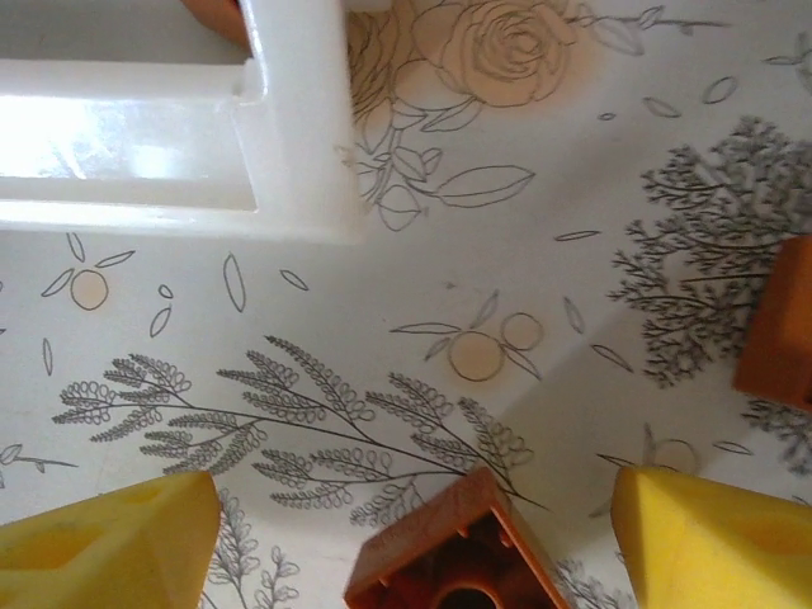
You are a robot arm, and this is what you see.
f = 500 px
To place the brown lego at (457,558) at the white tray at (298,141), the robot would have to move it horizontally to the left in the image.
the on-screen vertical direction for getting the brown lego at (457,558) to the white tray at (298,141) is up
